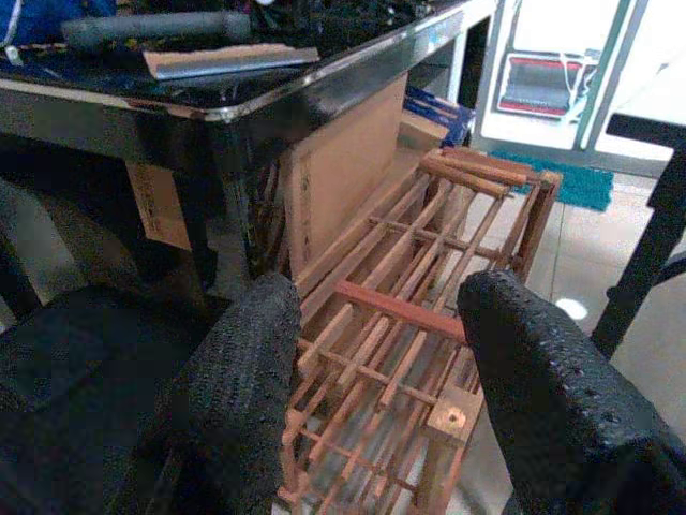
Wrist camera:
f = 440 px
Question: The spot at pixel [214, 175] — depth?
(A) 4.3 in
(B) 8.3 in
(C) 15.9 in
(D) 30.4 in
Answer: (C)

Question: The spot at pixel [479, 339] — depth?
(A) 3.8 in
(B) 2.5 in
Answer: (A)

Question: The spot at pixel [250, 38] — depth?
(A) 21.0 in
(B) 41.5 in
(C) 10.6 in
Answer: (A)

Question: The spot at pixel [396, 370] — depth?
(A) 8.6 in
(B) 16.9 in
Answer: (B)

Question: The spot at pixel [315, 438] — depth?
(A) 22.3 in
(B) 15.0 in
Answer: (A)

